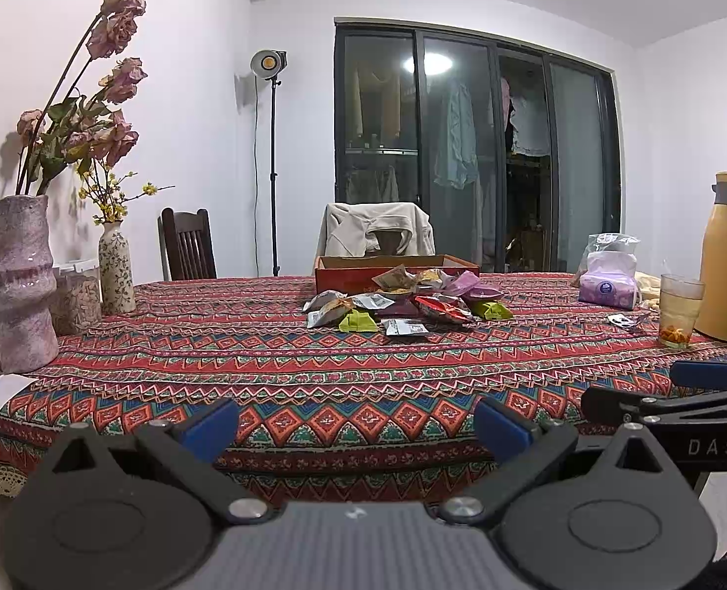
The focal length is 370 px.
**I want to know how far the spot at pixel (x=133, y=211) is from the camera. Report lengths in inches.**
~34.2 in

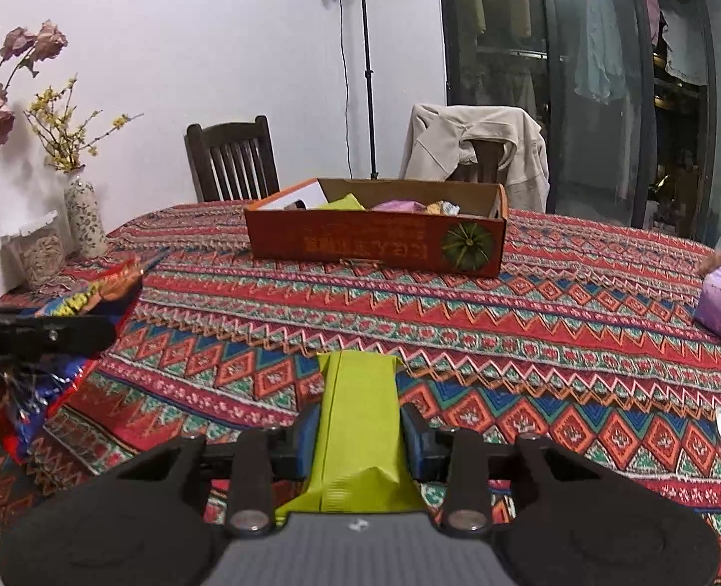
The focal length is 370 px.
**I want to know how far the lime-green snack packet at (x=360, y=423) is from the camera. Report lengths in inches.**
~4.7 in

